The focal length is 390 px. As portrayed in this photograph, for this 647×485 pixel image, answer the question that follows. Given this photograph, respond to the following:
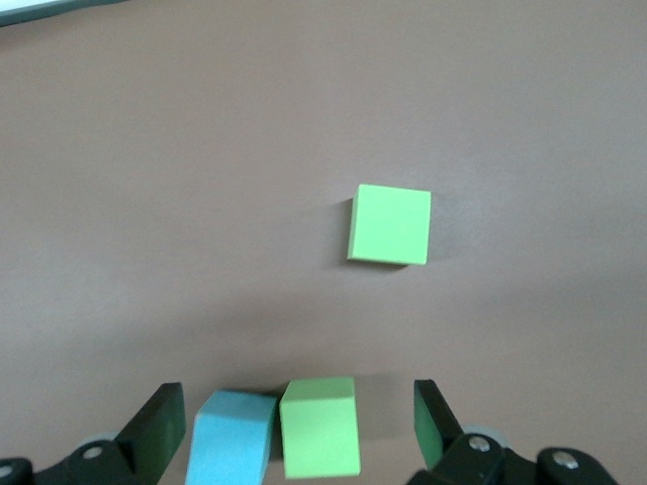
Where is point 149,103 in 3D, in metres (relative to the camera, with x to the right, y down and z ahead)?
(-0.176, -0.140, 0.387)

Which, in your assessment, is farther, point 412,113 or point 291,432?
point 412,113

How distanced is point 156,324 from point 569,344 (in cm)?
39.6

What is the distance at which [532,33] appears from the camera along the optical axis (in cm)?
38.3

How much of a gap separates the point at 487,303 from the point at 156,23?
0.43m

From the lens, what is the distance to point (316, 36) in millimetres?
387

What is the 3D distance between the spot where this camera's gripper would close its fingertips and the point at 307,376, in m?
0.22

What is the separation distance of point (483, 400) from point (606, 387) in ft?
0.38

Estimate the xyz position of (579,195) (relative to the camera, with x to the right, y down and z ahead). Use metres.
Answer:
(0.246, -0.047, 0.376)

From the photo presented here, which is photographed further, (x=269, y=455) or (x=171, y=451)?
(x=269, y=455)

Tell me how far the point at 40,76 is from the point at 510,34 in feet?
1.54

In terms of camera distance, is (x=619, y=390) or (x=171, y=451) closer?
(x=171, y=451)

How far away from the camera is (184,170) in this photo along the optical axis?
38.3cm

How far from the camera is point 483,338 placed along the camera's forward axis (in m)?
0.37

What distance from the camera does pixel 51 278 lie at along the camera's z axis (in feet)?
1.25

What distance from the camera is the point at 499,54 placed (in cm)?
38.3

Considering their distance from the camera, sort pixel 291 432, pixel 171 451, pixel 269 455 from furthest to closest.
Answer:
pixel 269 455
pixel 291 432
pixel 171 451

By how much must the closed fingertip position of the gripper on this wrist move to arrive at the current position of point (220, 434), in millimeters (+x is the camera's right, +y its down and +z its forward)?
(-74, 94, 148)

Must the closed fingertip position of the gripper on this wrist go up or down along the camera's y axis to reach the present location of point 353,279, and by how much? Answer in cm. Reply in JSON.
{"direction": "up", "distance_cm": 2.6}

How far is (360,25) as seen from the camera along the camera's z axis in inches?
15.22

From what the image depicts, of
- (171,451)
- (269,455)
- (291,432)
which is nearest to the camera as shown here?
(171,451)

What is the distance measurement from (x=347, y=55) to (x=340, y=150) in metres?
0.10

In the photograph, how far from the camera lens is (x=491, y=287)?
0.37m

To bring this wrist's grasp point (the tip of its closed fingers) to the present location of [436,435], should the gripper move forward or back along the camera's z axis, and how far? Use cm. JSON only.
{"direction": "back", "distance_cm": 4.5}

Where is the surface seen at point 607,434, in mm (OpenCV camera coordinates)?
(264, 179, 364)

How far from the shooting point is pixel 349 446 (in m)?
0.31

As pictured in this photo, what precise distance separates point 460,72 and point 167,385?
0.38 m
